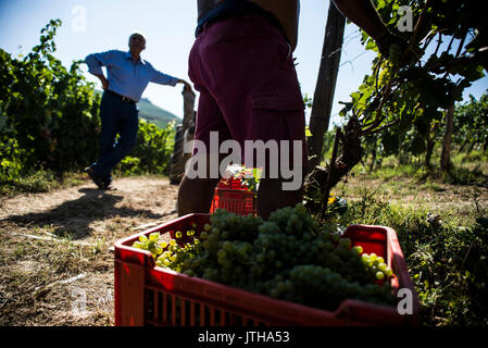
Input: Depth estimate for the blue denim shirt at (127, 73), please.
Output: about 3.61 m
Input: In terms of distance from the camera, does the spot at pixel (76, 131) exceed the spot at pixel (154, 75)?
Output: yep
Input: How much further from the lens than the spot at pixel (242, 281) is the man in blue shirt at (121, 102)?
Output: about 2.81 m
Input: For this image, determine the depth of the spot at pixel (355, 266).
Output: about 0.93 m
